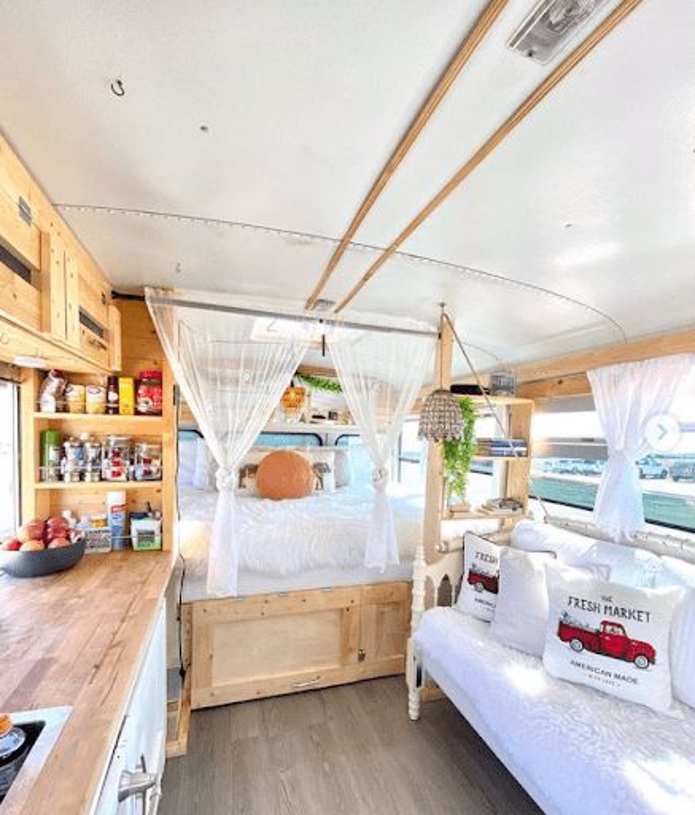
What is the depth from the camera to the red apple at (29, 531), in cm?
165.1
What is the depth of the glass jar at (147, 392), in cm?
198.4
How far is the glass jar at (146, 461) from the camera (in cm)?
200.6
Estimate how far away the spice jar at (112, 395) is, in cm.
195.9
